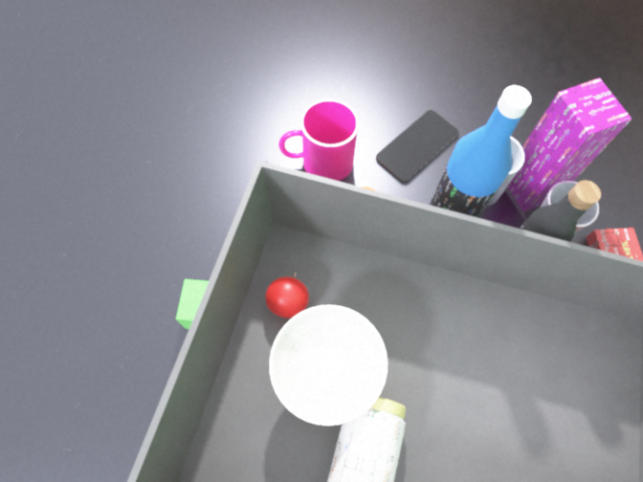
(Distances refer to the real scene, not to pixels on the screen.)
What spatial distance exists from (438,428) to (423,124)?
1.630 feet

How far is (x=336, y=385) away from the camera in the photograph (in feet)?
2.04

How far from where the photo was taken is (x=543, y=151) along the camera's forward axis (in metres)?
0.68

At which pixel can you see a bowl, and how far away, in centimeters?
(328, 364), 63.0 centimeters

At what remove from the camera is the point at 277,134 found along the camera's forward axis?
84.3 cm

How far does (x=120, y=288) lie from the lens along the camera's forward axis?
0.73 meters

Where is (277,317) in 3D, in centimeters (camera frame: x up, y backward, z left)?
(-11.1, -71.3, 6.2)

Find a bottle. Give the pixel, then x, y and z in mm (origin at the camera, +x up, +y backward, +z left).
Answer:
(481, 159), at (98, -575, -193)

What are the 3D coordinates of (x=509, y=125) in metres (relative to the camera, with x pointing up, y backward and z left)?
(0.127, -0.526, -0.207)

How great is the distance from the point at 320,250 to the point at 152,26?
21.56 inches

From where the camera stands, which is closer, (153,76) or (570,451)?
(570,451)

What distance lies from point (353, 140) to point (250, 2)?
435 mm

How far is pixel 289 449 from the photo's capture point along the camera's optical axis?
25.32 inches

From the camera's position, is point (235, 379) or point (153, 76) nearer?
point (235, 379)

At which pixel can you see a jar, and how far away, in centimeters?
(369, 445), 57.3 centimeters

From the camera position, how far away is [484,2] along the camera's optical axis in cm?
97.8

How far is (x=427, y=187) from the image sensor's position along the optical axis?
804mm

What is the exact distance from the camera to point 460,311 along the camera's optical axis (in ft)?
2.35

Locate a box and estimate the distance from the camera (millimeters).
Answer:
(566, 141), 632 millimeters

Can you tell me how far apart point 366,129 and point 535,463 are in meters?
0.57

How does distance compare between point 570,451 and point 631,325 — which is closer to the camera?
point 570,451
